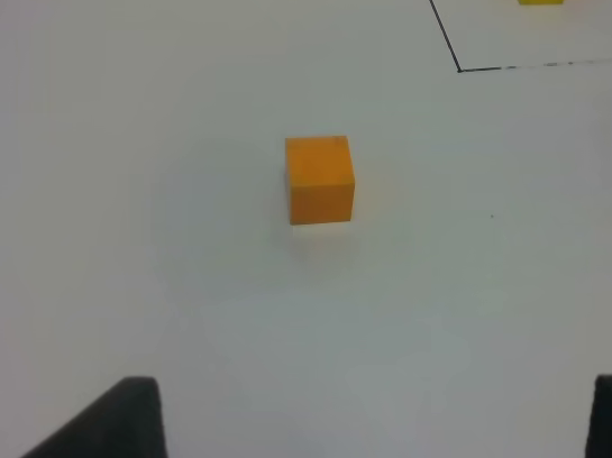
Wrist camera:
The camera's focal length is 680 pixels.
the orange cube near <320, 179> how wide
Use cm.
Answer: 4.0 centimeters
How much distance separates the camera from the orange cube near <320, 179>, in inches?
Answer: 16.1 inches
